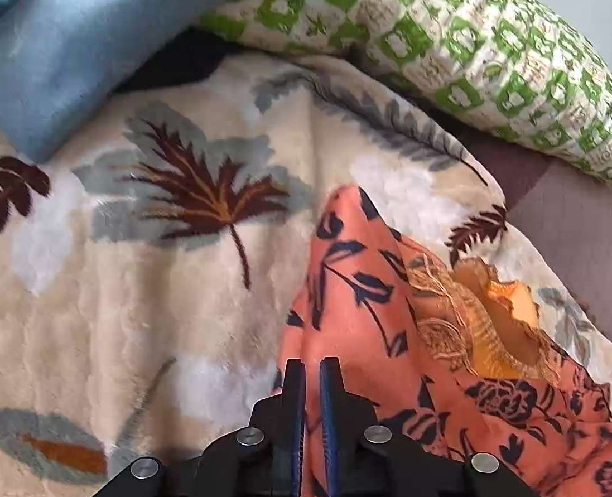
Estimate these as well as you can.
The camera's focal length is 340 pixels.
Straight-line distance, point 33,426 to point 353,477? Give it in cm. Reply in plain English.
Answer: The vector from point 33,426 to point 353,477 has a length of 13.0 centimeters.
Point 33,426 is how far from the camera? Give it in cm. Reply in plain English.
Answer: Along the camera's viewing axis, point 33,426 is 9.8 centimeters out.
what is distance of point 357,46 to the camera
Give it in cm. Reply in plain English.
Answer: The distance between the camera and point 357,46 comes out to 25.9 centimeters.
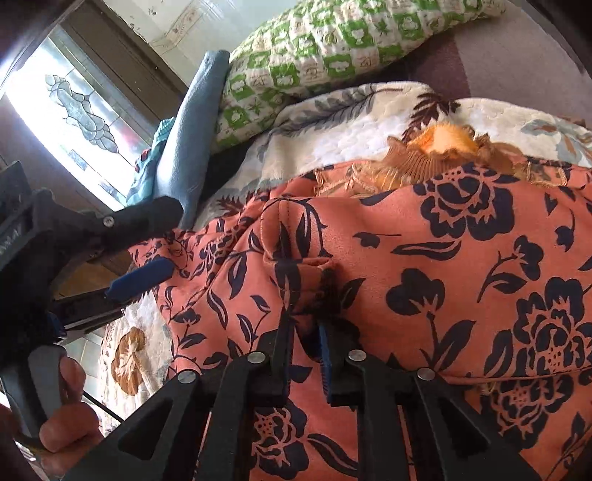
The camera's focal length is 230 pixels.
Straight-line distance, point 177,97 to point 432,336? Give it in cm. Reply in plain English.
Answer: The vector from point 177,97 to point 432,336 has a length of 113.1 centimeters.
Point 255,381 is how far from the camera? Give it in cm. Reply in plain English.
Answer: Along the camera's viewing axis, point 255,381 is 7.0 centimeters out.
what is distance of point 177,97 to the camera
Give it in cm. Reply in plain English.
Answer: The distance between the camera and point 177,97 comes out to 72.1 centimeters.
